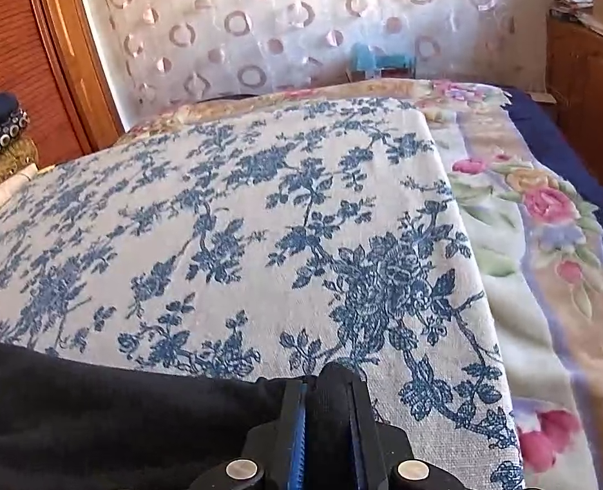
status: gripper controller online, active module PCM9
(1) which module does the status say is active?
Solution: module PCM9
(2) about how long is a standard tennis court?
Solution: a tennis court is about 23.8 metres long.
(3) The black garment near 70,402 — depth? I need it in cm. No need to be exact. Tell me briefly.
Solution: Roughly 14 cm.
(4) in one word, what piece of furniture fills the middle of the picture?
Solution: bed
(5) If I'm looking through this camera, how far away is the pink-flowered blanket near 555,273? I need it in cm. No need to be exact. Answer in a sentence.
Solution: It's about 48 cm away.
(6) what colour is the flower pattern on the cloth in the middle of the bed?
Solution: the flower pattern on it is blue.
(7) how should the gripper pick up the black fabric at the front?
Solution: pinch an edge and lift slowly
